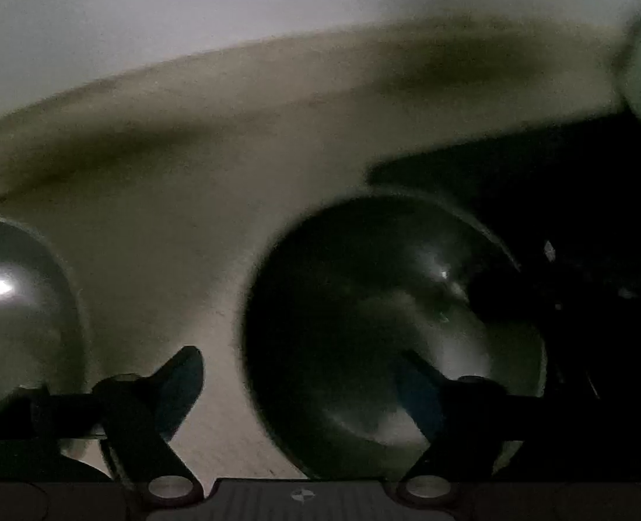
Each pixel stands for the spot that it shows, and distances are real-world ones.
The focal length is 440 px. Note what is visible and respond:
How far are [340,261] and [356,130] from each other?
108mm

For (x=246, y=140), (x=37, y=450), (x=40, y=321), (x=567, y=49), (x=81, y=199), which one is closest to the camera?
(x=37, y=450)

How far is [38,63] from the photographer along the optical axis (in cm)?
16.1

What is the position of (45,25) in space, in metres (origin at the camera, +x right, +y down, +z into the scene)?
(-0.122, -0.106, 0.146)

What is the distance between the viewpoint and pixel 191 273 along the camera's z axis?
19.2 centimetres

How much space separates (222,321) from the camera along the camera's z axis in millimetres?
185

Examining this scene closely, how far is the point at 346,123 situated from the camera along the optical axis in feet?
0.79

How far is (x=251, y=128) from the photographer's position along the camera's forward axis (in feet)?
0.76

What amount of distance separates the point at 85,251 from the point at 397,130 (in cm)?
18.1

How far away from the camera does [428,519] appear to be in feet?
0.18

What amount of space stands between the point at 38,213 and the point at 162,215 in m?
0.07

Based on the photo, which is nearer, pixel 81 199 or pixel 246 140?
pixel 81 199

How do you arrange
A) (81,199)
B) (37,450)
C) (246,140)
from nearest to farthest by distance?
(37,450) → (81,199) → (246,140)

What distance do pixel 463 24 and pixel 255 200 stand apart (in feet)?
0.62

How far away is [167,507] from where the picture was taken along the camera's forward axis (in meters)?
0.06

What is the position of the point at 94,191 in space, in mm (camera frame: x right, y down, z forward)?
(-116, -35, 203)

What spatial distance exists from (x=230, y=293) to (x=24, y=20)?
0.522 ft

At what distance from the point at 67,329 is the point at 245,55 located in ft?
0.52

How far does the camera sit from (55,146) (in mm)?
191

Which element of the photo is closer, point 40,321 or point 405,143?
point 40,321

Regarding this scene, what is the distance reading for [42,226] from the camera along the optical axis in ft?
0.62

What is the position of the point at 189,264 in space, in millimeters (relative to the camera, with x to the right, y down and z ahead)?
(-59, 2, 194)
